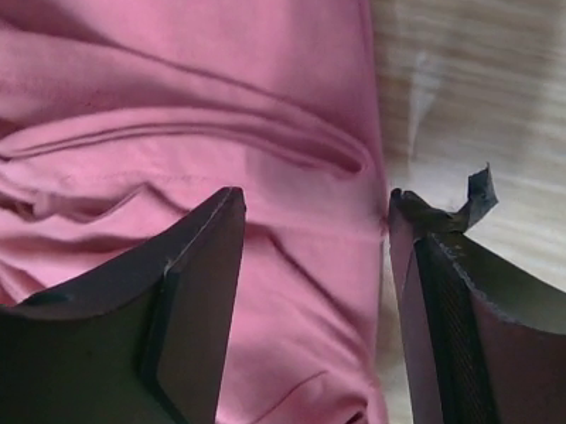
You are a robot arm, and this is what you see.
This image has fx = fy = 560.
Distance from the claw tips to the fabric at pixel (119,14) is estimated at 3.0 inches.
